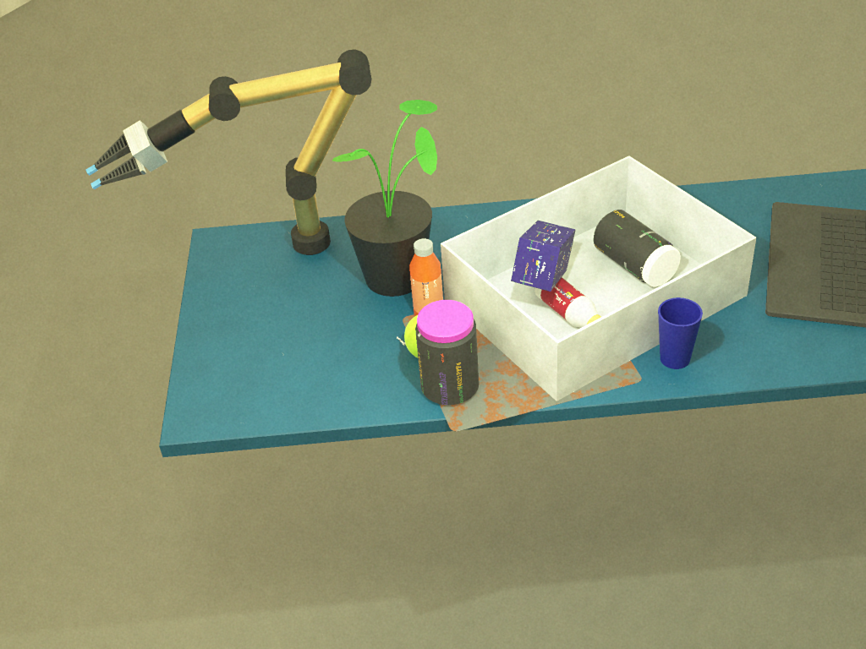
1. depth from camera for the bottle at pixel (569, 303)
[a] 1.81 metres [b] 3.60 metres [c] 0.91 metres
a
2. I need to know if the jar at pixel (447, 351) is closer than 3.7 metres to the camera.
[a] Yes [b] No
a
3. Using depth, how far is the spot at pixel (670, 349) from the jar at pixel (447, 351)?
[a] 0.10 metres [b] 0.19 metres [c] 0.35 metres [d] 0.64 metres
c
4. The cup at pixel (677, 330) — depth?
[a] 0.43 metres [b] 0.85 metres [c] 1.69 metres
c
